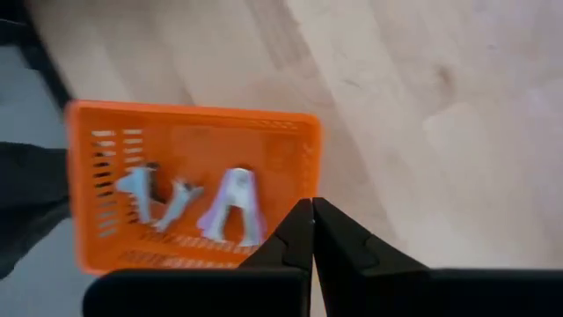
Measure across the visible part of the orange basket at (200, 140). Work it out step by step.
True size ≈ 15.5 cm
Edge pixels: (70, 187), (316, 187)
Size in the image = 316 - 70 = 246 px
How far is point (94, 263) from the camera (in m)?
0.19
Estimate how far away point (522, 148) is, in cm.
18.8
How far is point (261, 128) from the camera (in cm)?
20.2
